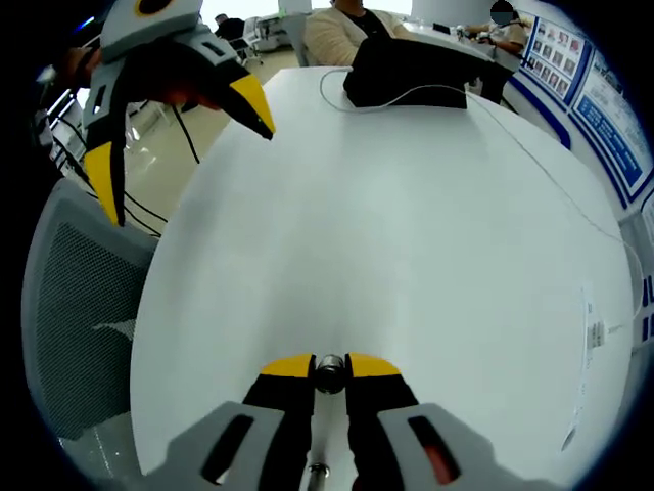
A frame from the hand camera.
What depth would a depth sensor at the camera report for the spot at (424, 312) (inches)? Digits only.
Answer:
6.0
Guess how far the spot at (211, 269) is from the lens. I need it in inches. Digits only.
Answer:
6.8
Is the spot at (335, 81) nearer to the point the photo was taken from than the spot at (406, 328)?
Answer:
No.
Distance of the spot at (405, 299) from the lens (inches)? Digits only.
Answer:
6.2
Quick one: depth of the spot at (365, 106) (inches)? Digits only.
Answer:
10.4
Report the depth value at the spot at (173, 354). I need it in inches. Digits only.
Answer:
5.6
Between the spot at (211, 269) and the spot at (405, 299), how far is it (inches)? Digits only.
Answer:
6.6
